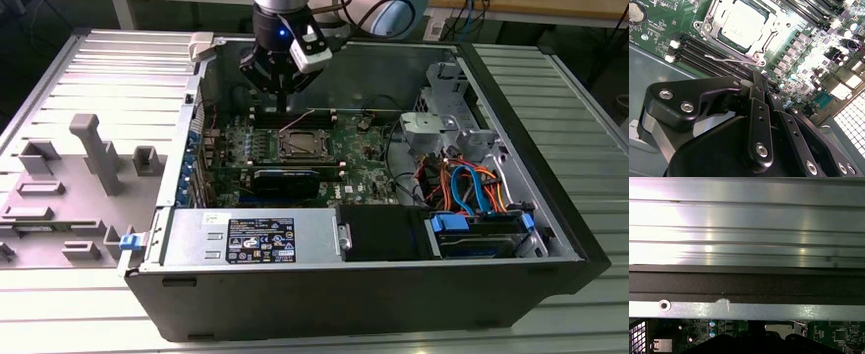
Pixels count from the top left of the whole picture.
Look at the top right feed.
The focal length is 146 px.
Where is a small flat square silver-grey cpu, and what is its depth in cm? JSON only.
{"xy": [741, 24], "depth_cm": 16.7}
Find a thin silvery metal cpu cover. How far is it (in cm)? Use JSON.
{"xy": [718, 20], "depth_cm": 16.6}
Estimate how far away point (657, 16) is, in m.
0.17
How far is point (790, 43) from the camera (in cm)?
18.5
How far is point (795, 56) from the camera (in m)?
0.19
